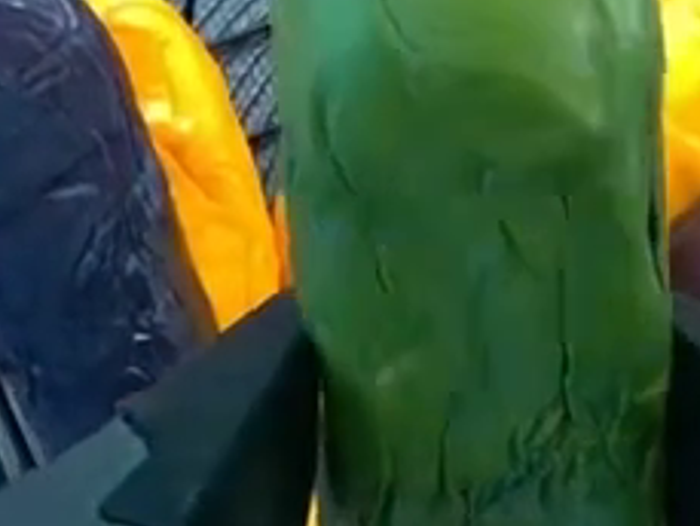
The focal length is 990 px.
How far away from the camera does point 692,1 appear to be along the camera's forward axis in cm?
24.0

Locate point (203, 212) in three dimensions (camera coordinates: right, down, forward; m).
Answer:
(-0.026, -0.010, 0.181)

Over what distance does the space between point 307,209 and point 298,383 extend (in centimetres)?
1.6

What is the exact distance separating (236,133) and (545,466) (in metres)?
0.115

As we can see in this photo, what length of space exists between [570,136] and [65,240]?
0.092 meters

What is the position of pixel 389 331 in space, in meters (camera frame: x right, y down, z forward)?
(0.004, 0.006, 0.089)

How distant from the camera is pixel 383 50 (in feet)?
0.263

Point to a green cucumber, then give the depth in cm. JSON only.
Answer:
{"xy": [475, 191], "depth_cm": 8.3}

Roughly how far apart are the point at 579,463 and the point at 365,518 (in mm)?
21

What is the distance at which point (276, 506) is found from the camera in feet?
0.279

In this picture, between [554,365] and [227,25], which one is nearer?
[554,365]

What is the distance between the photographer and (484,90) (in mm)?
80

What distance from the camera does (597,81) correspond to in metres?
0.080

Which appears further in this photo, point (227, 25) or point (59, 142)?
point (227, 25)

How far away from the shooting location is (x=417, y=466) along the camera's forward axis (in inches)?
3.66

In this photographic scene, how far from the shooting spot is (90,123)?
15.1cm

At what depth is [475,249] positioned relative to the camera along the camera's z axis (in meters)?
0.085

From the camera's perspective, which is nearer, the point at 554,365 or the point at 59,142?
the point at 554,365
